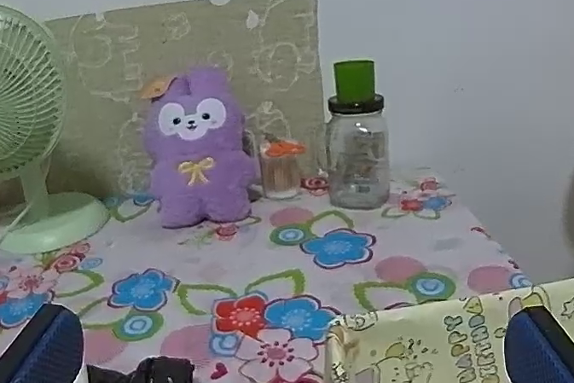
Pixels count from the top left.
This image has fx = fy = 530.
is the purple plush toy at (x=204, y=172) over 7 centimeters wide Yes.
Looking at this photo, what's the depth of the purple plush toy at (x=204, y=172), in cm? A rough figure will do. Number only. 66
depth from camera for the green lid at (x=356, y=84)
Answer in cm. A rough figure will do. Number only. 64
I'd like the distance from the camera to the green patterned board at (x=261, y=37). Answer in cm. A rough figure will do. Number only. 75
